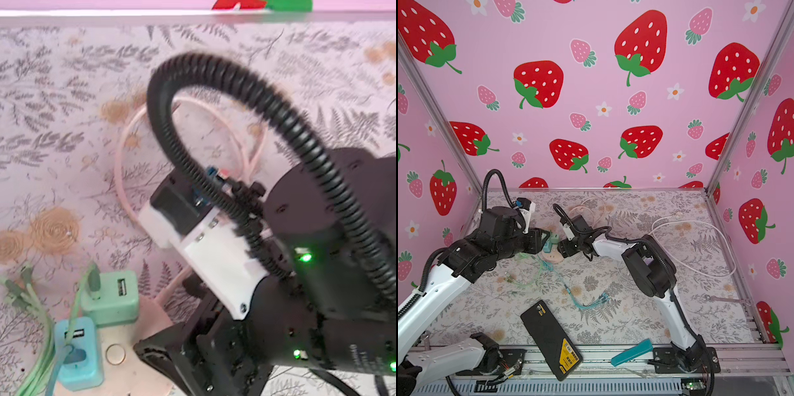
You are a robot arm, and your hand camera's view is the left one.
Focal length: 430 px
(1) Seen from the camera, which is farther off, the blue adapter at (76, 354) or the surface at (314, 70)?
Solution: The surface at (314, 70), I'd say.
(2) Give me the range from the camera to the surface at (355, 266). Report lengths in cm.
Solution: 16.1 cm, roughly.
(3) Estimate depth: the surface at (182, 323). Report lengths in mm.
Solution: Its depth is about 270 mm.
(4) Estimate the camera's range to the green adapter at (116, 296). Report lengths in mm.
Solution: The green adapter at (116, 296) sits about 302 mm away.
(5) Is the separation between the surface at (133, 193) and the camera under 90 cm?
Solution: yes
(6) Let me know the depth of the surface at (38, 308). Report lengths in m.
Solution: 0.355 m, roughly.
